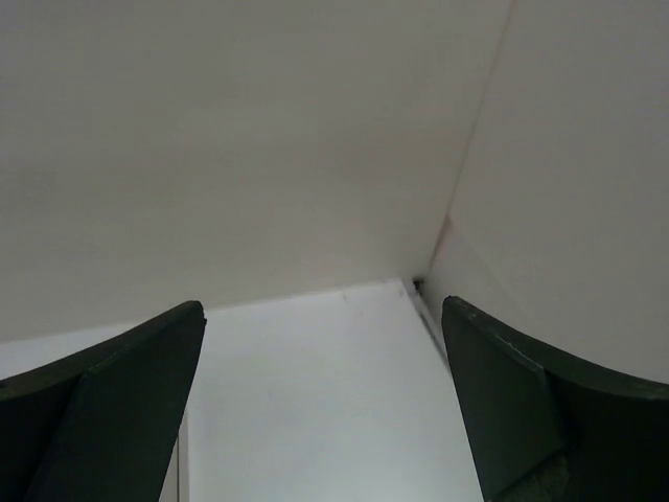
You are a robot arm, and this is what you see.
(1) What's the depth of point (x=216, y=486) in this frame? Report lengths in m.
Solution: 0.478 meters
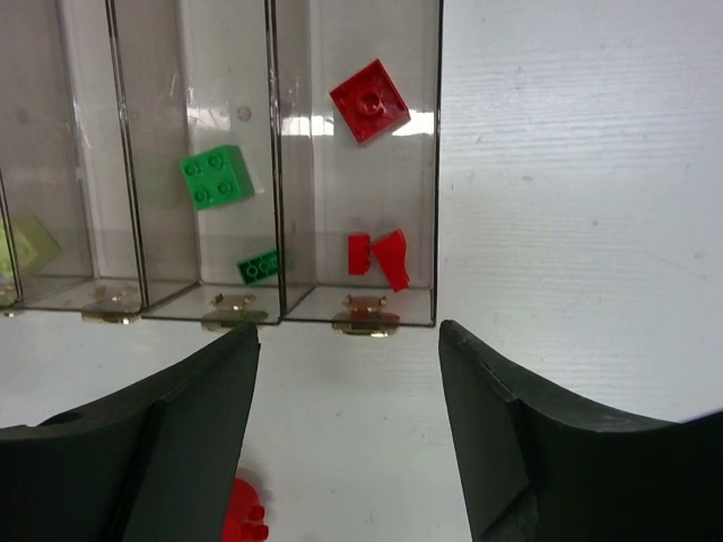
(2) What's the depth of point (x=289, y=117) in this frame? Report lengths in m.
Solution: 0.235 meters
